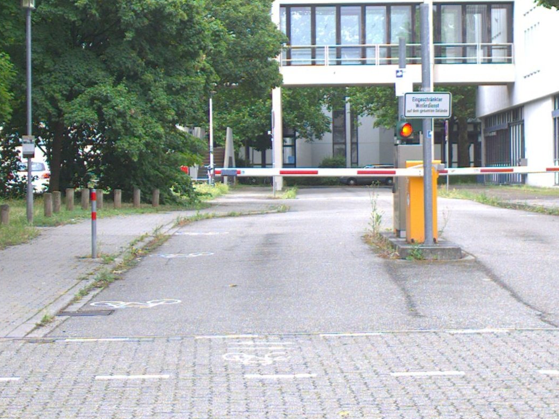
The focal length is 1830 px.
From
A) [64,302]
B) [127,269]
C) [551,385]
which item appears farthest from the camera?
[127,269]

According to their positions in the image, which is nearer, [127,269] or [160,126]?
[127,269]

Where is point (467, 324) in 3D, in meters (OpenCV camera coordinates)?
(1.58, 0.96, 15.43)

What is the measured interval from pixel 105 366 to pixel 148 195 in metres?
29.9

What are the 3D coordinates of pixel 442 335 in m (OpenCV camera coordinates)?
(1.30, 1.01, 14.73)

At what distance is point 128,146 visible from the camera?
4570 cm

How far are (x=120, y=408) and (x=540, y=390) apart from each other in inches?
107

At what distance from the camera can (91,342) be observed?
1465 centimetres

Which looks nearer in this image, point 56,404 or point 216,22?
point 56,404

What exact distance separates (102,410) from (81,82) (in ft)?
105

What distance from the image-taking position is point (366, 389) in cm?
1199

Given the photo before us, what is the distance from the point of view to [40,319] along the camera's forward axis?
16310 mm

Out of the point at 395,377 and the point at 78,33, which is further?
the point at 78,33

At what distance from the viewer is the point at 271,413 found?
36.2ft

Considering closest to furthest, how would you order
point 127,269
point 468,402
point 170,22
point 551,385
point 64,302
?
point 468,402 < point 551,385 < point 64,302 < point 127,269 < point 170,22

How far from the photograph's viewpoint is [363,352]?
13.8 meters

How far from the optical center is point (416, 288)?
18815 mm

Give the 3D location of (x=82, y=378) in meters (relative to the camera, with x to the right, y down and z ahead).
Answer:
(-1.35, 1.15, 12.52)

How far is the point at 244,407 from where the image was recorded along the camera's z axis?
11.3m

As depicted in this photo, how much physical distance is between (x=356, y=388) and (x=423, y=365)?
1.21 metres

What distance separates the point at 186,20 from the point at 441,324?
91.7 feet

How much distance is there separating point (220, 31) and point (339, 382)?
107ft

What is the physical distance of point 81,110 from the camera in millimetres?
42053
